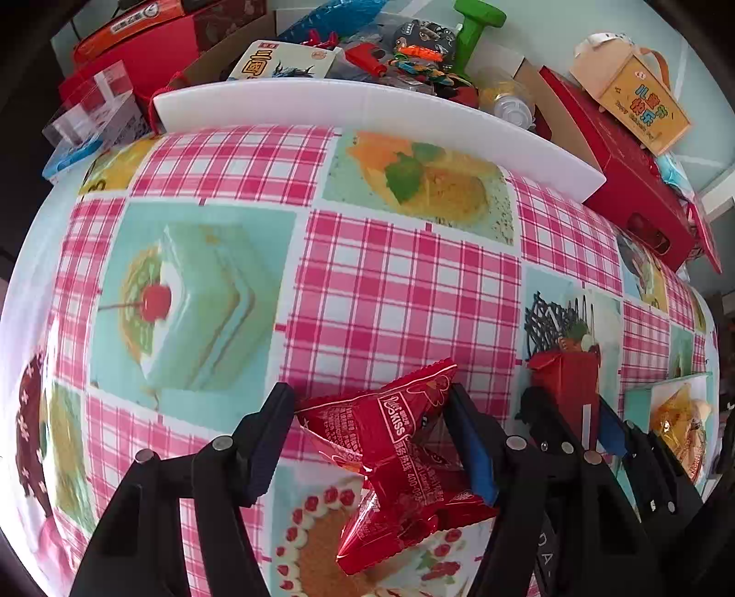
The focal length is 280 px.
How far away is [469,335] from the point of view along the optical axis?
13.8cm

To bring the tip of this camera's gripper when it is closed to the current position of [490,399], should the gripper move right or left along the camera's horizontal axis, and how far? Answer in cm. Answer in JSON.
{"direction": "right", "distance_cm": 6.5}

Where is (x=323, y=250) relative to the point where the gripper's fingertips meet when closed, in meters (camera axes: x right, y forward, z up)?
(-0.021, 0.007, 0.067)

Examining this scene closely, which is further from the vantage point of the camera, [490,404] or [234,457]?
[490,404]

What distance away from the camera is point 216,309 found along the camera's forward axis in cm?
12.5

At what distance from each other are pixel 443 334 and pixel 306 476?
97 millimetres

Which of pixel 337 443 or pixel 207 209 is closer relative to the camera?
pixel 337 443

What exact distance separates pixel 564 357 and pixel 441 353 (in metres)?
0.075

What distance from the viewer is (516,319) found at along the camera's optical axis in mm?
143

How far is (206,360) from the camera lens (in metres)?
0.120

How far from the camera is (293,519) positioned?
0.109 meters

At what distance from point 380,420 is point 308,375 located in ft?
0.142

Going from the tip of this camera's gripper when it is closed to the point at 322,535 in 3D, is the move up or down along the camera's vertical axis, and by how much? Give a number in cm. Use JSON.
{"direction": "down", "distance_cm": 7.5}

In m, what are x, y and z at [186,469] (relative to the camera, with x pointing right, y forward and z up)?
(-0.052, 0.060, -0.044)

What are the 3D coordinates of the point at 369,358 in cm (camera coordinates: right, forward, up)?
(0.1, 13.0, -2.0)

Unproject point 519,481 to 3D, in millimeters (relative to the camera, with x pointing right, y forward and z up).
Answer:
(38, 54, -41)

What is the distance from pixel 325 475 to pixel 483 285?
12.6cm

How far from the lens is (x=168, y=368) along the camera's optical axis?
11.6cm

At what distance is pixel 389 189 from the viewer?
0.152 m

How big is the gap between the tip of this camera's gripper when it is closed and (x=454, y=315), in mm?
58

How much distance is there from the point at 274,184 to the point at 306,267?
0.057m

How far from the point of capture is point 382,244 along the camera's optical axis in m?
0.142

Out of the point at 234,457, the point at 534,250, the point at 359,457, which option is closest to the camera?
the point at 234,457

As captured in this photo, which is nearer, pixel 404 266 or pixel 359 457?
pixel 359 457

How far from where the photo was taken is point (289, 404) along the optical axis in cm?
10.0

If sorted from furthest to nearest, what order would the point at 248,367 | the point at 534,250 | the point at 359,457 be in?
1. the point at 534,250
2. the point at 248,367
3. the point at 359,457
